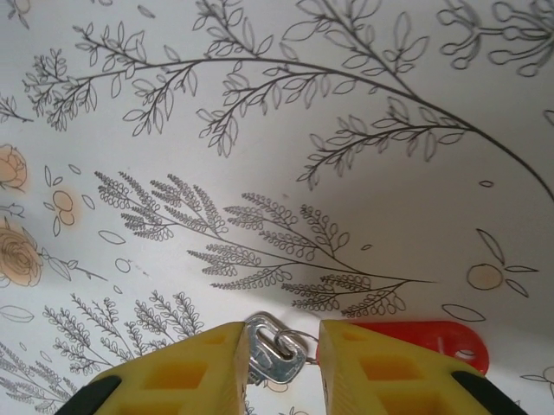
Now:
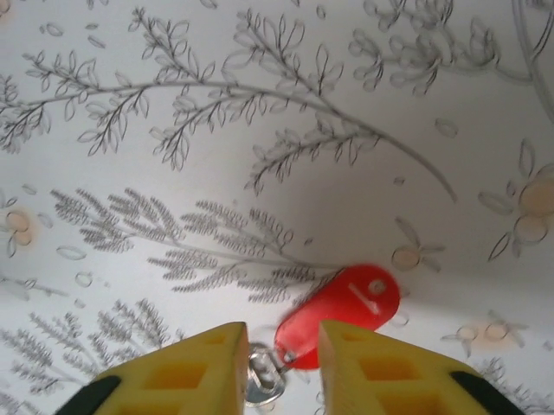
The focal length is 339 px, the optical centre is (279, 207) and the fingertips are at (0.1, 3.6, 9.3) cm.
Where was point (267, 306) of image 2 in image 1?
[313, 313]
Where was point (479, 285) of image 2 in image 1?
out of view
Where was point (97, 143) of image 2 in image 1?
[142, 123]
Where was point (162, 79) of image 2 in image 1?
[213, 53]
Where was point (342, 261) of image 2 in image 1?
[404, 273]
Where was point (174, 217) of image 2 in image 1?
[217, 208]
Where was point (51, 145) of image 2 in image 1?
[97, 124]
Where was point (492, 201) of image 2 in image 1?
out of view
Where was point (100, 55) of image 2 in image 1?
[149, 26]
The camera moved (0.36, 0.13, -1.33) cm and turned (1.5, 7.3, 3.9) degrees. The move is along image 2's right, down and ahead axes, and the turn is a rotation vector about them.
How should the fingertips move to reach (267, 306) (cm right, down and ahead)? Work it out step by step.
Match in image 1: (313, 313)
Lens distortion: small
Corrected for the turn = (313, 313) rotated by (-1.5, -7.3, -3.9) degrees = (277, 321)
Shift in y = 321 - 306 = 15 px
Pixels from centre = 321 - 207 = 114 px
Depth = (focal length × move down - pixels from centre × move ahead) / shift = (339 × 0.13 - 114 × (-1.33)) / 15 = (44.07 - (-151.62)) / 15 = 195.69 / 15 = 13.0 cm
Right of the camera = (x - centre x) × depth / focal length = (267 - 279) × 13.0 / 339 = -0.5 cm
Down from the camera = (y - centre y) × depth / focal length = (306 - 207) × 13.0 / 339 = 3.8 cm
Offset = (right, down, depth) - fingertips = (-0.5, 3.8, 13.0) - (0.1, 3.6, 9.3) = (-0.6, 0.2, 3.7) cm
If I closed now, would that point be between the fingertips? no
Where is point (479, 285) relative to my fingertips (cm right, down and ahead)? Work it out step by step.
Match in image 1: out of view, so can't triangulate
Depth by eye ≈ 10.8 cm
Right of the camera = (x - centre x) × depth / focal length = (479 - 279) × 10.8 / 339 = 6.4 cm
Down from the camera = (y - centre y) × depth / focal length = (285 - 207) × 10.8 / 339 = 2.5 cm
Offset = (right, down, depth) - fingertips = (6.4, 2.5, 10.8) - (0.1, 3.6, 9.3) = (6.3, -1.1, 1.5) cm
If I closed now, would that point be between the fingertips? no
